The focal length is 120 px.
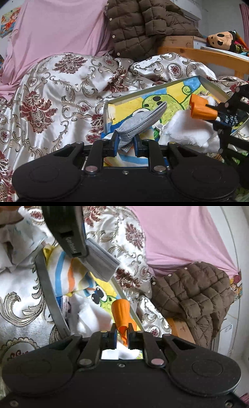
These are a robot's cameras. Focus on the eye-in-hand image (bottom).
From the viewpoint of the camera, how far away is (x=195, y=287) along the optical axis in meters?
0.716

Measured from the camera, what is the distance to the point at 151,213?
80.2cm

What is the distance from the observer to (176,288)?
0.778m

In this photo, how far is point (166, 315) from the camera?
724 mm

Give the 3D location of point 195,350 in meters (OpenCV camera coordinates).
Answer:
(0.044, 0.028, 0.063)

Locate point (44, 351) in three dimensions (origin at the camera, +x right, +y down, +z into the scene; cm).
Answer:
(-4.8, 2.8, 5.9)

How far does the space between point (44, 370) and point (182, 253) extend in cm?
119.1

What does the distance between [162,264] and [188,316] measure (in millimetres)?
574

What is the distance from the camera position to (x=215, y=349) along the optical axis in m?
1.427

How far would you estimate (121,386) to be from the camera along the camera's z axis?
0.044 metres

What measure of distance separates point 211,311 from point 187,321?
6.72 inches

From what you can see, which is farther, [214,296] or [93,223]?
[214,296]

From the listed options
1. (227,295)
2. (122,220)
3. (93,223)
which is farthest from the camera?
(227,295)

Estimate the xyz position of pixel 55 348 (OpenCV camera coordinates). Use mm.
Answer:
(-47, 29, 71)

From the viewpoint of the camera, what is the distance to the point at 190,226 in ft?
2.736

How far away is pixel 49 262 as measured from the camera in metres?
0.136

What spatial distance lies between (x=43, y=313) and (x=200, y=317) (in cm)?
72.4

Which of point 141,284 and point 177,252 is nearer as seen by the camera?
point 141,284

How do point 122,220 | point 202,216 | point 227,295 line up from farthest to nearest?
1. point 202,216
2. point 227,295
3. point 122,220

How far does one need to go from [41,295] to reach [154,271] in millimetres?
1029

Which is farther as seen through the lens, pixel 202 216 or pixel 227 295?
pixel 202 216

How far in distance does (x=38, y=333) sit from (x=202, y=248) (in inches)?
51.95

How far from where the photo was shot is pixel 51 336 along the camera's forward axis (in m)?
0.151
